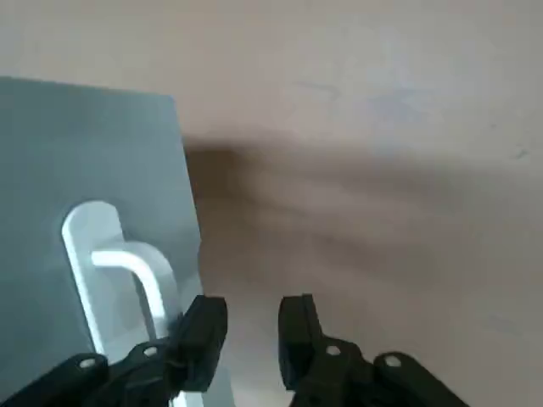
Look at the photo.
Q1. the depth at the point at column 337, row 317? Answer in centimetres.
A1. 39.9 cm.

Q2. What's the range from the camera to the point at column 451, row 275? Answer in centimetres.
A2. 34.7 cm.

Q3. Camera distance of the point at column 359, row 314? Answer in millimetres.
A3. 390 mm.

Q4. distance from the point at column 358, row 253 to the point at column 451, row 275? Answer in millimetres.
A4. 99 mm.

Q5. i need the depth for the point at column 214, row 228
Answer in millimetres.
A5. 418 mm.

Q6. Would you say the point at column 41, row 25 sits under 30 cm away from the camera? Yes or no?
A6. No.

